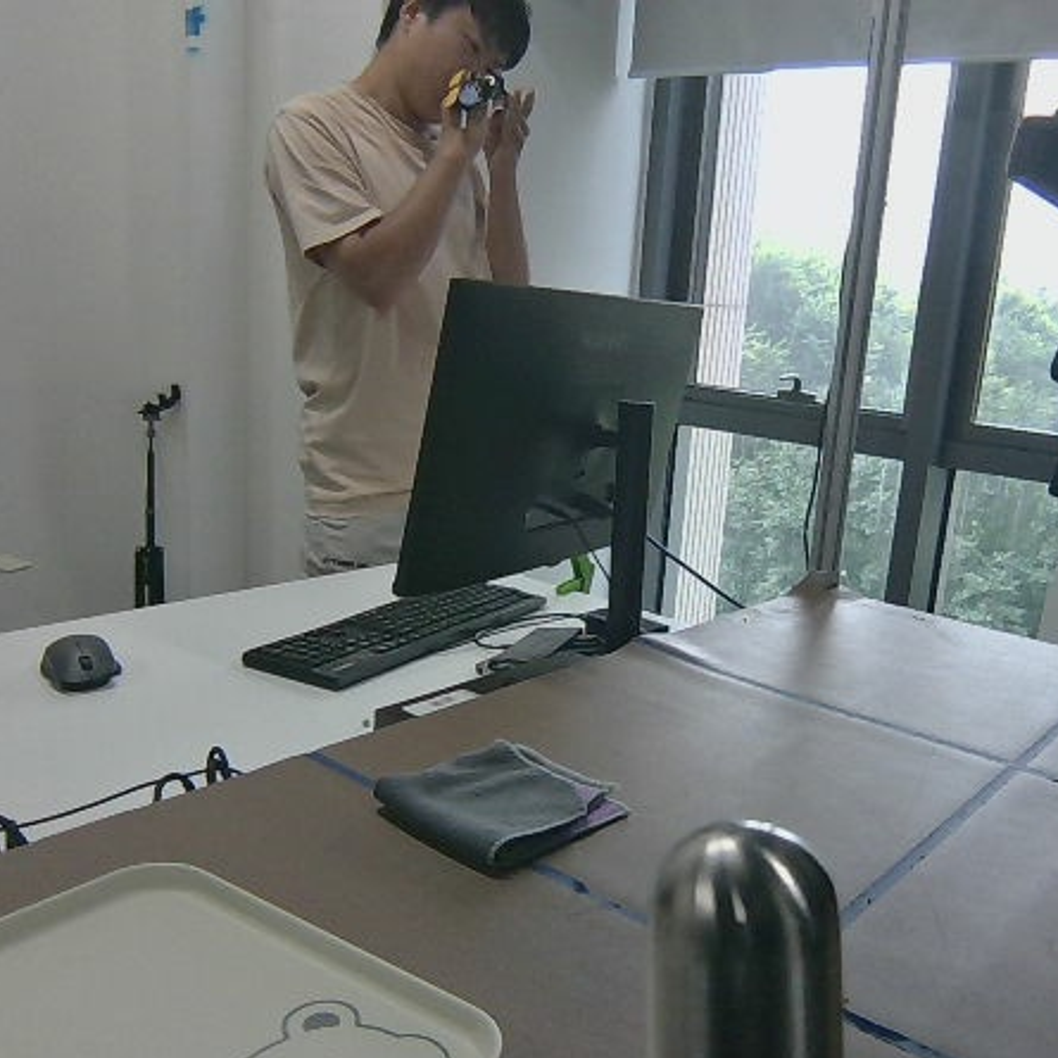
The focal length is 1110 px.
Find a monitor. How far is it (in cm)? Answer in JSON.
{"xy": [514, 488], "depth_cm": 120.1}
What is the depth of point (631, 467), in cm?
124.9
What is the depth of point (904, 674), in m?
1.132
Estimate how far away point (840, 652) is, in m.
1.186
